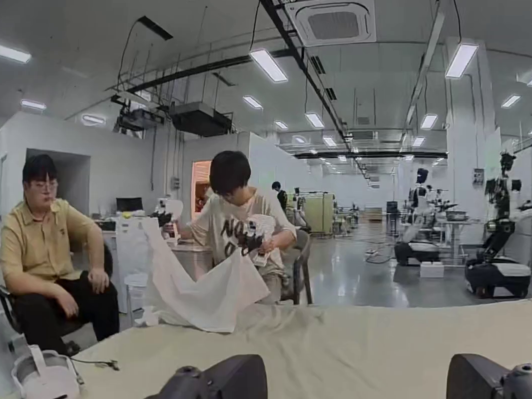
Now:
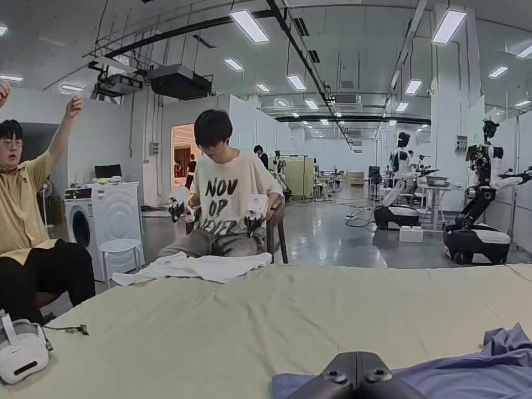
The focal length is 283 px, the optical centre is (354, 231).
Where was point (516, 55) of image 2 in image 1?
[527, 84]
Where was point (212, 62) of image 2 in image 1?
[232, 100]
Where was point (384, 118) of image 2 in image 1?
[401, 153]
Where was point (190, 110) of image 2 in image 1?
[210, 147]
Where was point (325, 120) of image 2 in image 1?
[342, 157]
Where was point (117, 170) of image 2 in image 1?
[139, 203]
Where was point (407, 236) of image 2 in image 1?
[428, 272]
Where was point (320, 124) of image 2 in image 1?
[337, 161]
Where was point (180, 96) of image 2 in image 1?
[201, 133]
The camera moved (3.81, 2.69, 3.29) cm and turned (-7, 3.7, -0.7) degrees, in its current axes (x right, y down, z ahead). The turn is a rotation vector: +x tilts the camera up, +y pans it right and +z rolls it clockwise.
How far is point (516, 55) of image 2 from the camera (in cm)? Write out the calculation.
Same point in image 1: (527, 84)
Lens distortion: too large to triangulate
Depth: about 583.3 cm
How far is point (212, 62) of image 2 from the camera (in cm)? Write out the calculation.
Same point in image 1: (232, 100)
Lens distortion: too large to triangulate
Depth: about 614.1 cm
